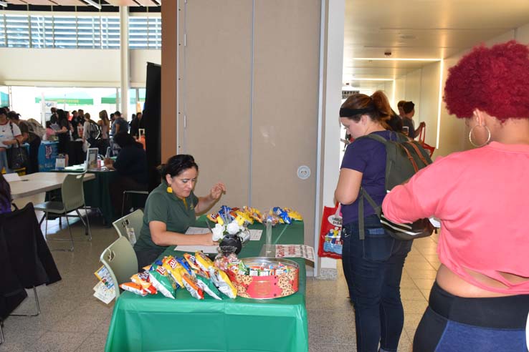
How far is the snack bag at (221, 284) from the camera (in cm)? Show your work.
Endpoints: (212, 267), (233, 298)
True size ≈ 14.8 cm
Size in pixels = √((233 - 212)² + (298 - 267)²) = 37 px
Focal length ≈ 490 px
Depth = focal length × true size / size in pixels = 490 × 14.8 / 37 = 196.0 cm
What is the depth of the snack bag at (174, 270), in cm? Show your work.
Endpoints: (162, 258), (184, 286)
True size ≈ 14.2 cm
Size in pixels = √((184 - 162)² + (286 - 258)²) = 36 px
Depth = focal length × true size / size in pixels = 490 × 14.2 / 36 = 193.3 cm
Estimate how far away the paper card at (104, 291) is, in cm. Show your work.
Endpoints: (94, 286), (115, 298)
True size ≈ 11.2 cm
Size in pixels = √((115 - 94)² + (298 - 286)²) = 24 px
Depth = focal length × true size / size in pixels = 490 × 11.2 / 24 = 228.7 cm
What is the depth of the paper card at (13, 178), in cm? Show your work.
Endpoints: (5, 178), (20, 176)
True size ≈ 17.7 cm
Size in pixels = √((20 - 5)² + (178 - 176)²) = 15 px
Depth = focal length × true size / size in pixels = 490 × 17.7 / 15 = 578.2 cm
